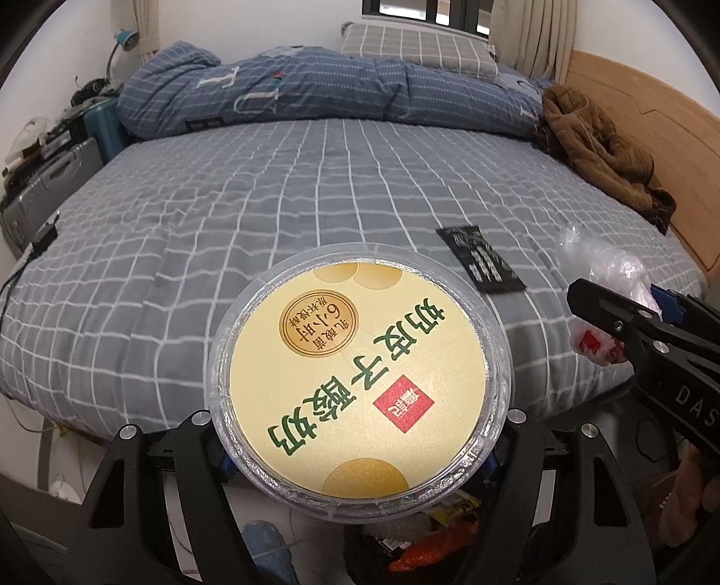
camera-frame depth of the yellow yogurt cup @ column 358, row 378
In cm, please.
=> 6.8
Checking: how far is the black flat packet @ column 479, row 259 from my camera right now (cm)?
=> 26.3
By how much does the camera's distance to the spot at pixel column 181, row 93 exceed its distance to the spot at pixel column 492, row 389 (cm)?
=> 55.2
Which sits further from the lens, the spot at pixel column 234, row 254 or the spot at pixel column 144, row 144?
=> spot at pixel column 144, row 144
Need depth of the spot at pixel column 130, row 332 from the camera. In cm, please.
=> 19.0
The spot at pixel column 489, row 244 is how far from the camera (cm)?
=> 29.7
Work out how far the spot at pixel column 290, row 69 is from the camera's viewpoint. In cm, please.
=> 61.3
